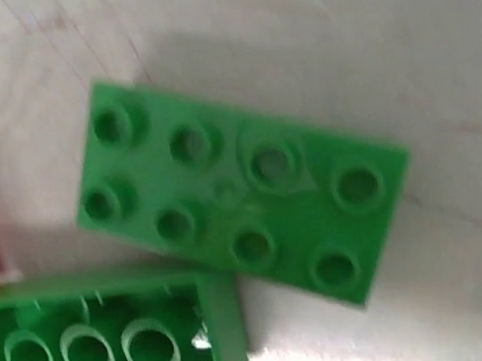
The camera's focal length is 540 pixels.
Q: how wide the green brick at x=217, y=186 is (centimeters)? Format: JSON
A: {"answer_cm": 3.1}
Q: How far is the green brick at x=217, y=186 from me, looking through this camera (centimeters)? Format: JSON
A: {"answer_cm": 10.3}
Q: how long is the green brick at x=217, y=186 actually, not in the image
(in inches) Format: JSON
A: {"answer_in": 2.4}
